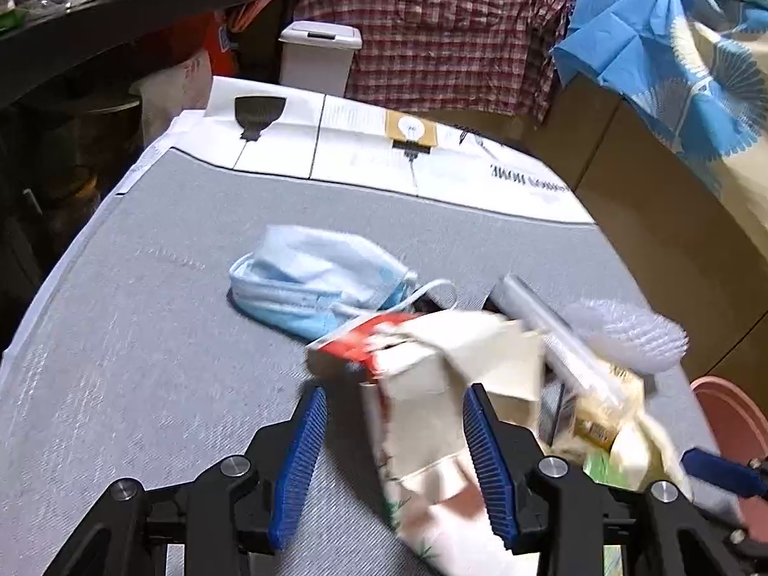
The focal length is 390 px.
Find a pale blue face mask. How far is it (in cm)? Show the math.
Pixel: (321, 276)
Opposite edges: (228, 271), (405, 299)
Apparent size = sqrt((405 - 228)^2 + (299 - 271)^2) = 179 px
Physical size ≈ 9.9 cm
Distance from the camera = focal length * physical size / apparent size = 390 * 9.9 / 179 = 21.6 cm
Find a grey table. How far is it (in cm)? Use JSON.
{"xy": [144, 358], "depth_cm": 16.2}
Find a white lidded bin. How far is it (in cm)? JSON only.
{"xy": [321, 55], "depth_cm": 76.4}
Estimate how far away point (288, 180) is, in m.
0.305
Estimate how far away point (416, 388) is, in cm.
12.8
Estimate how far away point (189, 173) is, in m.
0.267
